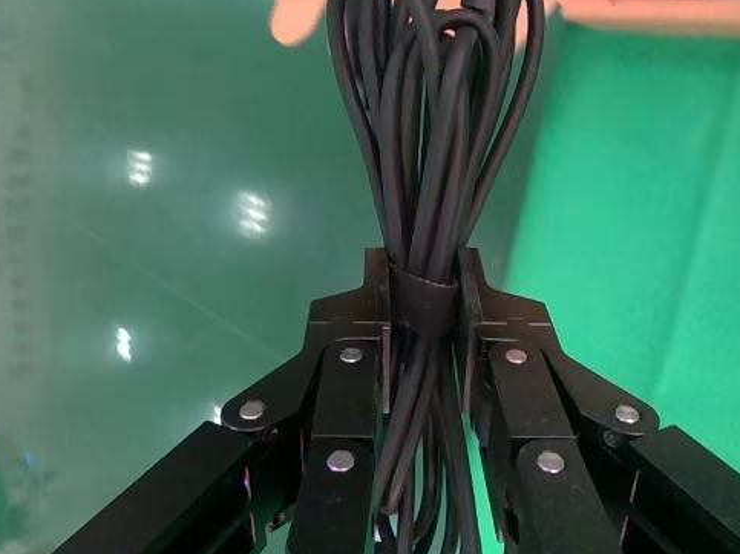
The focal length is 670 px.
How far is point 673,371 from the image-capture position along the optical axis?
0.37 metres

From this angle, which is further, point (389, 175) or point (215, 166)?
point (215, 166)

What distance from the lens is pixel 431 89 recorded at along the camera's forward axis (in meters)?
0.14

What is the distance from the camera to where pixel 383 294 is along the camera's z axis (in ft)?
0.47

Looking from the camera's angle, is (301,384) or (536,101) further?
(536,101)

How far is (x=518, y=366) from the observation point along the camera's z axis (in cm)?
11.9

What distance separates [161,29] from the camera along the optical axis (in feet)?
2.26

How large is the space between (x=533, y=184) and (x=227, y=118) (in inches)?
12.76

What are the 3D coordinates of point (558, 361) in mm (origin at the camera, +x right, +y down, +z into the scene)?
(35, 16, 122)

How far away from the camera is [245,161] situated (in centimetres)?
60.8

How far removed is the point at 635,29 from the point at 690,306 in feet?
0.51

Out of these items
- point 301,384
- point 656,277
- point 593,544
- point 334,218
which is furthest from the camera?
point 334,218

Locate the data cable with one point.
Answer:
(426, 114)

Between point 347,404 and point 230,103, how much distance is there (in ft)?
1.81

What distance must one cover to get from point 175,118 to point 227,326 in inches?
8.71

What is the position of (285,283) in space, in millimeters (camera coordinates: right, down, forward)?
(-74, 6, 587)

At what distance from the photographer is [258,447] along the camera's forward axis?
0.10m

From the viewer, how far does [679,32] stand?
0.35m
